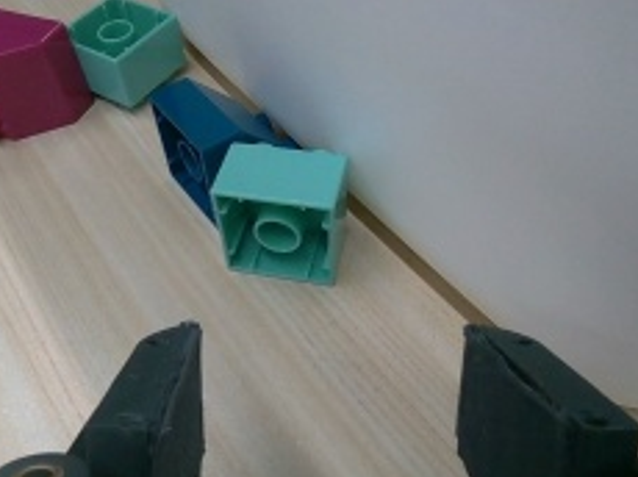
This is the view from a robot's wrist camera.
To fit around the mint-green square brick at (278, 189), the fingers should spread 3 cm.
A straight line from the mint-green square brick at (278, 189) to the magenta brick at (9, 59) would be 11 cm long.
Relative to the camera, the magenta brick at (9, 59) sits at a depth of 19 cm.
